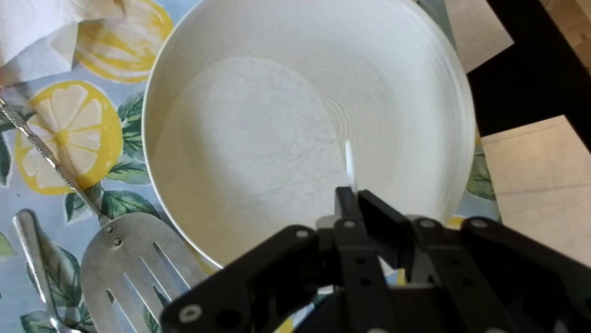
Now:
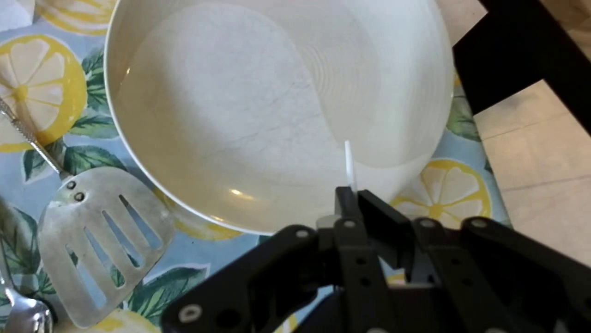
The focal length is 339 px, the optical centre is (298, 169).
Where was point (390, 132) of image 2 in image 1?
[408, 193]
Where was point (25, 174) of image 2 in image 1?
[67, 215]
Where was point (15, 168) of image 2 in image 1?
[58, 209]
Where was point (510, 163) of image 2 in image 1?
[523, 165]
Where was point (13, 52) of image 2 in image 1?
[54, 97]
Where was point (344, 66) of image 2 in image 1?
[367, 124]
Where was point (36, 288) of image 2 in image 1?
[78, 320]
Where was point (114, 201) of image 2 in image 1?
[148, 249]
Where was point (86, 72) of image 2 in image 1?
[121, 119]
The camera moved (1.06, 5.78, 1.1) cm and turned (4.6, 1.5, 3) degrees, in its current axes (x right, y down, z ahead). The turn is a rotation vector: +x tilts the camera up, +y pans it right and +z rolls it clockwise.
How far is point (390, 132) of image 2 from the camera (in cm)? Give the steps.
Same point in image 1: (408, 193)
Lens distortion: small
Corrected for the turn = (408, 193) rotated by (-4.6, -1.5, -3) degrees = (401, 215)
Shift in y = 215 - 132 = 83 px
Pixels from centre = 215 - 169 = 46 px
Depth = (focal length * move down - pixels from centre * move ahead) / shift = (339 * 5.78 - 46 * 1.1) / 83 = (1959.42 - 50.6) / 83 = 1908.82 / 83 = 23.0 cm
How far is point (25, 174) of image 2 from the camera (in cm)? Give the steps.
Same point in image 1: (67, 215)
Lens distortion: small
Corrected for the turn = (67, 215) rotated by (-4.6, -1.5, -3) degrees = (53, 257)
Shift in y = 257 - 174 = 83 px
Pixels from centre = 257 - 169 = 88 px
Depth = (focal length * move down - pixels from centre * move ahead) / shift = (339 * 5.78 - 88 * 1.1) / 83 = (1959.42 - 96.8) / 83 = 1862.62 / 83 = 22.4 cm
